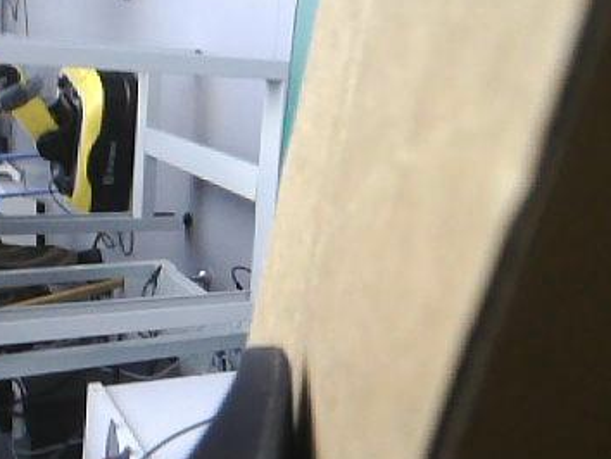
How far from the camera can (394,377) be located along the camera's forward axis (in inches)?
2.74

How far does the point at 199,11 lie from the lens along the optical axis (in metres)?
2.817

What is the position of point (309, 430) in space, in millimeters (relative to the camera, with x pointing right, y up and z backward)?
(0, -22, -96)

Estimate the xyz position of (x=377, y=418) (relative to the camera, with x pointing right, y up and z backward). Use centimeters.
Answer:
(0.6, -1.6, -7.2)

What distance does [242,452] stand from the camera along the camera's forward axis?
0.089 metres

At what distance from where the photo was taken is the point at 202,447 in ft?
0.298

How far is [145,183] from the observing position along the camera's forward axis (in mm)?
3213

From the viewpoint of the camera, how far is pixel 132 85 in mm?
3152

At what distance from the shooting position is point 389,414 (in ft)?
0.226

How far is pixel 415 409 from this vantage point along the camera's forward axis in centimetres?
6.3

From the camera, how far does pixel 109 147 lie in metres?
3.202
